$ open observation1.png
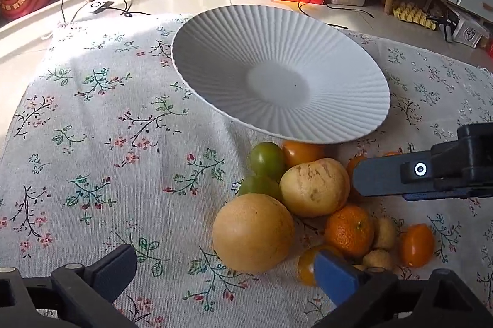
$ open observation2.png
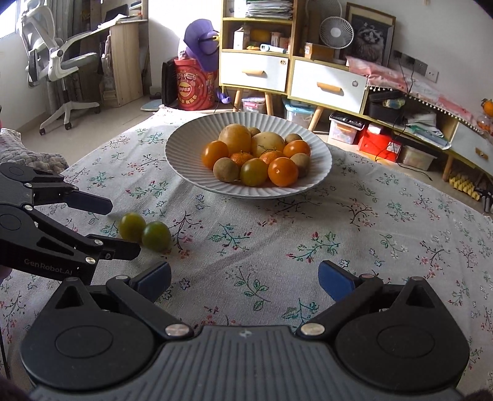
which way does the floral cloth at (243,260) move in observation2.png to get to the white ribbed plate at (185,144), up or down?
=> Up.
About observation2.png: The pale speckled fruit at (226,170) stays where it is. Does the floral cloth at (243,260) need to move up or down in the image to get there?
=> Up.
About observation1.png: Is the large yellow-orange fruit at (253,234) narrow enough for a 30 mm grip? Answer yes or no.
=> No.
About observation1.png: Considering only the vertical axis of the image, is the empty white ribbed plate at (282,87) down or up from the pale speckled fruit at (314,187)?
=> Up.
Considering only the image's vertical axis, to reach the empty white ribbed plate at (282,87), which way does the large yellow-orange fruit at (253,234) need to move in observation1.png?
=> Up.
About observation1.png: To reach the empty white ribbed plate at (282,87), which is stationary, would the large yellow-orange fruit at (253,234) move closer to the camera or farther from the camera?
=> Farther.
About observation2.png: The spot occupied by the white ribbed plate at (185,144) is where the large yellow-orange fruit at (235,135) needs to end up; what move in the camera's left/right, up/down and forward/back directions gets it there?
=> 65 mm to the left, 5 mm down, 14 mm forward.
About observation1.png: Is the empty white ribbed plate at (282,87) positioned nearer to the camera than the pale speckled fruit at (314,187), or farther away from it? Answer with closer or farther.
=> Farther.
